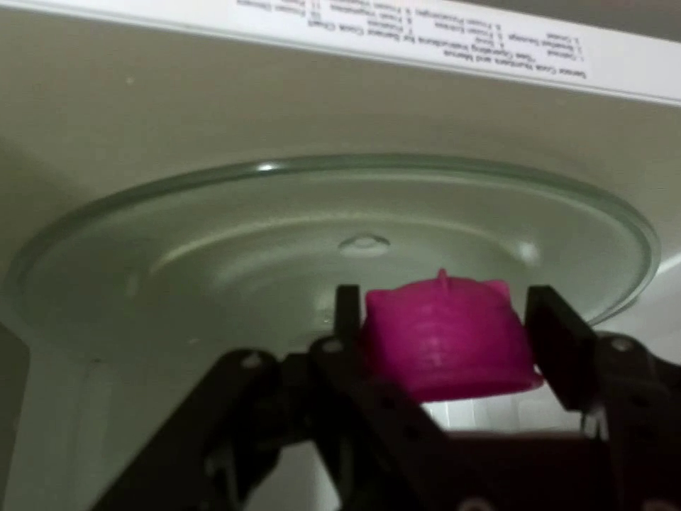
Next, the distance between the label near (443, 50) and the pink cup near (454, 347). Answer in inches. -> 3.8 inches
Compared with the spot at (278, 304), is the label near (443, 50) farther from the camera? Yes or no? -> No
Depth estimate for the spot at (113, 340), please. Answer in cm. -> 36.9 centimeters
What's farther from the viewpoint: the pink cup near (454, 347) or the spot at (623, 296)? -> The spot at (623, 296)
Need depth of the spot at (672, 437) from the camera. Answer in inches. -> 3.4 inches
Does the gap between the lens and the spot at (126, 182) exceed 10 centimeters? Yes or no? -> Yes
